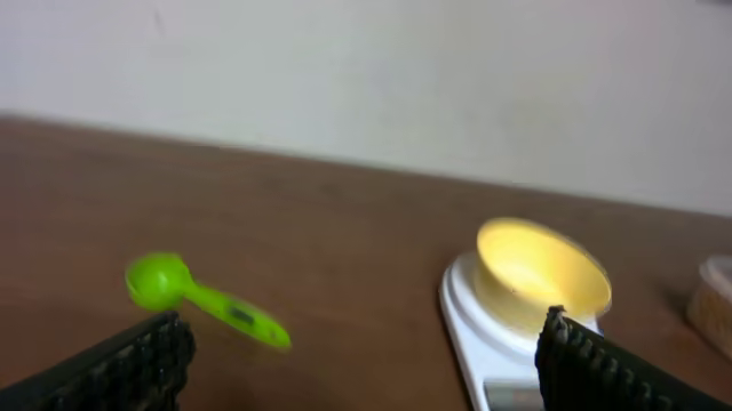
| the pale wall @ 366,79 depth estimate | 0.57 m |
| foreground pick, the bowl @ 538,271 vs the scale @ 475,331 | The scale |
| camera range to the spot at 212,32 | 0.51 m |
| the spot at 384,114 distance from lens | 0.60 m |
| the spot at 309,31 or the spot at 263,232 farther away | The spot at 309,31 |
| the spot at 404,203 distance from lens | 0.55 m |
| the spot at 175,125 distance from lens | 0.58 m |
